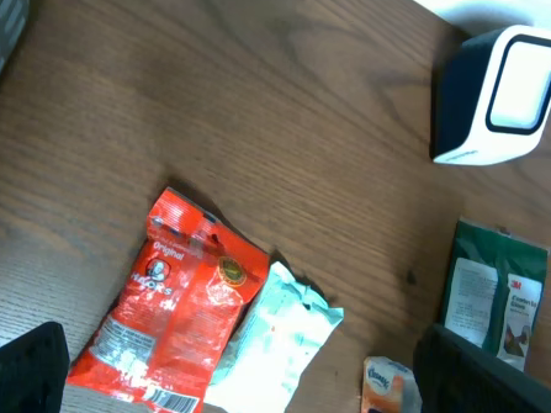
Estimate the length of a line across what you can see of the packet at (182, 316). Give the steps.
Real size ≈ 9.0 cm
Opposite edges: (124, 288), (227, 339)
Size in pixels = √((227 − 124)² + (339 − 288)²) = 115 px
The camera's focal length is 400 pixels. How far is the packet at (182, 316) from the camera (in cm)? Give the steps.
Distance = focal length × real size / size in pixels = 400 × 9.0 / 115 = 31.3 cm
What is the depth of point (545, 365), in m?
0.471
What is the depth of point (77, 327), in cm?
31.4
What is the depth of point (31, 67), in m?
0.306
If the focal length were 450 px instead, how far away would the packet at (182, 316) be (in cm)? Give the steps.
Distance = focal length × real size / size in pixels = 450 × 9.0 / 115 = 35.2 cm
